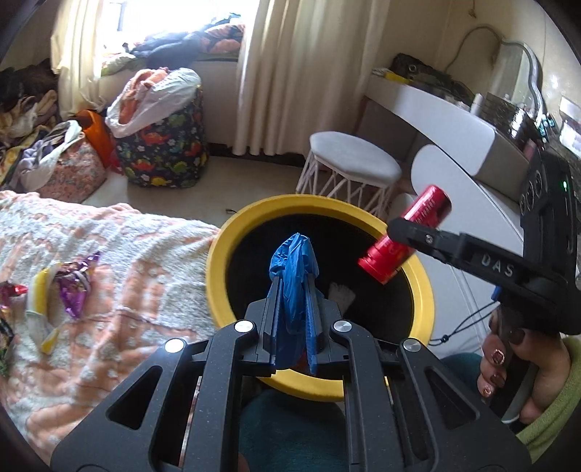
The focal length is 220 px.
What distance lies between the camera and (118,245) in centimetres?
22.2

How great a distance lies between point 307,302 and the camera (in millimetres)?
96

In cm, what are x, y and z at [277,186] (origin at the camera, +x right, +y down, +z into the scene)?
(-7.3, -25.8, 125.5)

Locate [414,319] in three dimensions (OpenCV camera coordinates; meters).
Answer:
(0.148, 0.105, 0.221)

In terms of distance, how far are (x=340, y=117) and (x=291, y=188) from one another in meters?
0.496

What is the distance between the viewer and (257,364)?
66 millimetres

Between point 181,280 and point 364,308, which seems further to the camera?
point 364,308

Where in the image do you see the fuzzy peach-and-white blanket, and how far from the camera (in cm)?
(145,261), 21.3 cm

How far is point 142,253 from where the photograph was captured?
0.705ft

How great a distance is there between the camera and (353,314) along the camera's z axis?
358 millimetres

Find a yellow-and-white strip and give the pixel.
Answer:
(38,301)

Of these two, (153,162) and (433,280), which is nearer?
(433,280)

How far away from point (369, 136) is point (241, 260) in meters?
1.265

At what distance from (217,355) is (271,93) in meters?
1.199

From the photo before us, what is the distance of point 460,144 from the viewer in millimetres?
423

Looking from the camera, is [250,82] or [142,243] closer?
[142,243]

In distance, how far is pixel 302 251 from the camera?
12.1 centimetres

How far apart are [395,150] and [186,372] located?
4.980ft

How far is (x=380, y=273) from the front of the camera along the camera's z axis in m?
0.167
